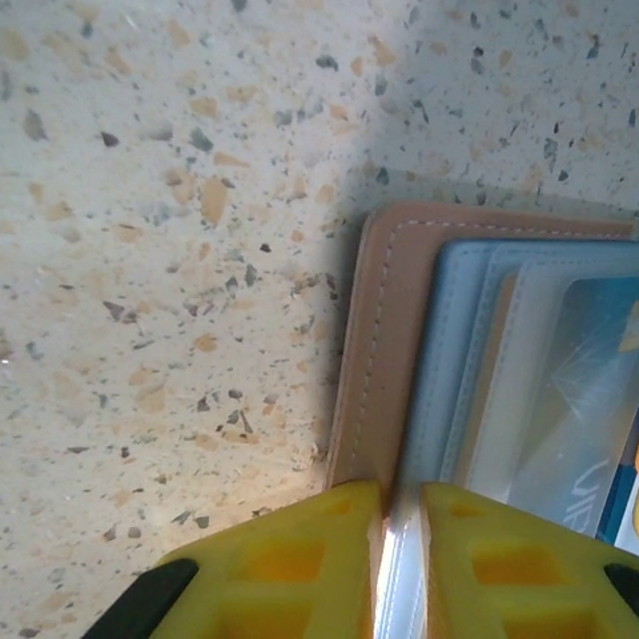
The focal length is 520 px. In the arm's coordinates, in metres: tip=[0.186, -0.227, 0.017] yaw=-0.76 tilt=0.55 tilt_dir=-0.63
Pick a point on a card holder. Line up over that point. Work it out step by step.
Card holder: at (386, 333)
Spot straight below the gripper: (399, 509)
Error right in the image ~ -0.001 m
Error up in the image ~ 0.035 m
Image right, in the arm's axes = (cos(yaw), sin(yaw)) = (cos(-0.76), sin(-0.76)) = (0.725, -0.689)
Image up, in the arm's axes = (-sin(yaw), cos(yaw)) = (0.689, 0.725)
Move = error right * image right + error up * image up = -0.001 * (0.725, -0.689) + 0.035 * (0.689, 0.725) = (0.023, 0.026) m
Target = tip + move = (0.186, -0.227) + (0.023, 0.026) = (0.209, -0.201) m
Length of the move = sqrt(0.023**2 + 0.026**2) = 0.035 m
Lined up already (within 0.02 m)? 0.035 >= 0.02, so no
